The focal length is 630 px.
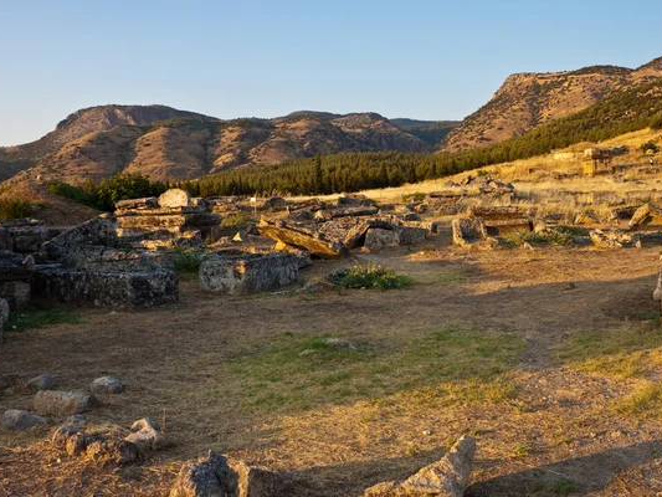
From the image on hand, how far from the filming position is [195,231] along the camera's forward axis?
18.2 metres

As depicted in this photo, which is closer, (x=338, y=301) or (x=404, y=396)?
(x=404, y=396)

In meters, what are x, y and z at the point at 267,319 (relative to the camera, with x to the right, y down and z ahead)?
(-0.90, 1.01, 8.89)

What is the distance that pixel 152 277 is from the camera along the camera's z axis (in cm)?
956

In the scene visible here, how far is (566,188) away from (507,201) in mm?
5081

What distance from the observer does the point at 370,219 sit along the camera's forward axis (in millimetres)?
18805

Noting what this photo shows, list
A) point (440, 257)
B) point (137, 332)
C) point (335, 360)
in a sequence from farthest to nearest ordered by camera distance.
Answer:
point (440, 257)
point (137, 332)
point (335, 360)

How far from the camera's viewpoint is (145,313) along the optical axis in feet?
30.0

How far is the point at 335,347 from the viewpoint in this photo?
6844mm

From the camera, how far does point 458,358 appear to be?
6397 mm

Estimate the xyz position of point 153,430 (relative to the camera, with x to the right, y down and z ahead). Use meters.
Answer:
(-1.21, 1.24, 4.29)

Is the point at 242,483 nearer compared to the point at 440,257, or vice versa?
the point at 242,483

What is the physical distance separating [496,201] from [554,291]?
52.8ft

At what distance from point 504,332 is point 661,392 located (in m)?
2.73

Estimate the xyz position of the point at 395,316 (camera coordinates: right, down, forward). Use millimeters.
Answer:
(923, 967, 8931)

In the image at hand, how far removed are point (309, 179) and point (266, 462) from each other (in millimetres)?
46531

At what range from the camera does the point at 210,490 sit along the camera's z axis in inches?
130

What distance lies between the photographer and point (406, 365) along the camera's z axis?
622 cm

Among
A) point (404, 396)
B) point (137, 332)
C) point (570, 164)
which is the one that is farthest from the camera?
point (570, 164)

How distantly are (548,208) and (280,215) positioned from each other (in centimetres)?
1075

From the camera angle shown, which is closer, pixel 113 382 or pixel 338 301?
pixel 113 382

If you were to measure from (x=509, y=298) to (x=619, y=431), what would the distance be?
562 cm

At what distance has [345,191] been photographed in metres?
48.2
